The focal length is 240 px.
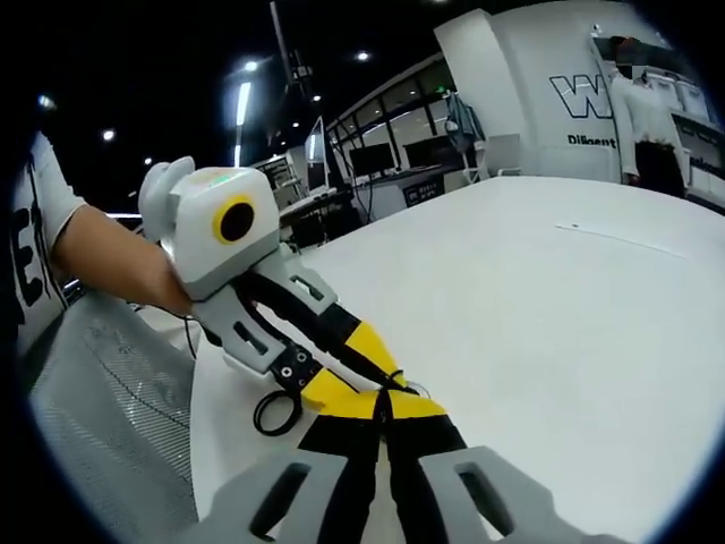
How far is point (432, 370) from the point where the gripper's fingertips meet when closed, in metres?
0.06

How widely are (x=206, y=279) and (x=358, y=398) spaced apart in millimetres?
100

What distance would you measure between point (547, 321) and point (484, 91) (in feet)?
7.99

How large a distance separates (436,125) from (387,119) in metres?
0.99

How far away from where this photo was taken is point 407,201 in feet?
6.61

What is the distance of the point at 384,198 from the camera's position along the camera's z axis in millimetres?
2081

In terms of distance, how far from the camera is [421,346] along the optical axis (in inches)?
7.61

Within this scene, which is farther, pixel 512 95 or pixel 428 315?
pixel 512 95

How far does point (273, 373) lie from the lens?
115mm

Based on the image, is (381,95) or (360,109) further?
(360,109)

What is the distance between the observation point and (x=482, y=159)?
1.99m

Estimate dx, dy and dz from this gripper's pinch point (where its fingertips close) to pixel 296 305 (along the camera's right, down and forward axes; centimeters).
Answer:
(-5.4, -4.4, 2.4)

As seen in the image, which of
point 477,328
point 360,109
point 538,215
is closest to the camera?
point 477,328

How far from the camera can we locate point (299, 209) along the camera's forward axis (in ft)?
2.12

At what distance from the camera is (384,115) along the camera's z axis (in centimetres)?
338.6

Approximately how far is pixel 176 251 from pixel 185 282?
1.8cm

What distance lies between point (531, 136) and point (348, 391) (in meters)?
2.38

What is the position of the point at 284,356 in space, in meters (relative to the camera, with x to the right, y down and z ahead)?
(-0.049, 0.043, 0.121)

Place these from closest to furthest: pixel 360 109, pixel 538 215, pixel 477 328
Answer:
pixel 477 328 → pixel 538 215 → pixel 360 109

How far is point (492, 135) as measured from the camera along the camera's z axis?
1.76 meters

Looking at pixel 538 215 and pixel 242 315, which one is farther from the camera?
pixel 538 215

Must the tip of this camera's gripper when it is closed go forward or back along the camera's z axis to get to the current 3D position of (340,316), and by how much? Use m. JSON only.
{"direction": "forward", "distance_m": 0.022}

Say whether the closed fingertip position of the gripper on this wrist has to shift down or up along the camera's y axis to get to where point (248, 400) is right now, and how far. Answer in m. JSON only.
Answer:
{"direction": "down", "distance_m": 0.052}

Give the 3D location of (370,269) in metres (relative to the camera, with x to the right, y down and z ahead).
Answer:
(-0.004, -0.014, 0.373)

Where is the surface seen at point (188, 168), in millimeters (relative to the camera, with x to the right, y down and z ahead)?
(-117, -70, 106)

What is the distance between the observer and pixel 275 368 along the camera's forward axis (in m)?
0.12

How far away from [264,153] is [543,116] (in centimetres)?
479.0
